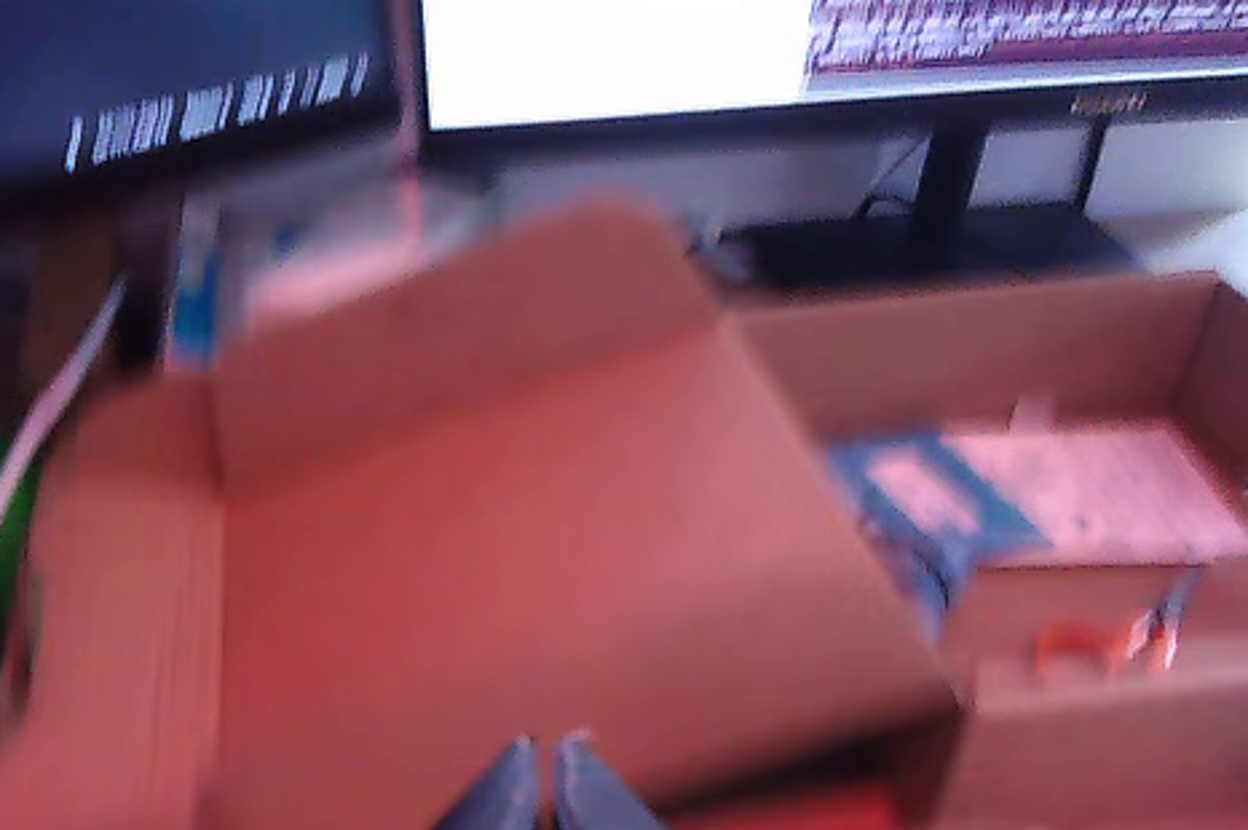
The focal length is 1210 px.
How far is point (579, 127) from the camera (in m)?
0.47
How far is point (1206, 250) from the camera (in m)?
0.65
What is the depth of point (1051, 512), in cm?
46.1
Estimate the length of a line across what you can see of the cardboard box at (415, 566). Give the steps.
Physical span ≈ 24.4 cm
Edge pixels: (29, 683), (808, 447)
Span in pixels = √((808 − 29)² + (683 − 447)²) = 814 px
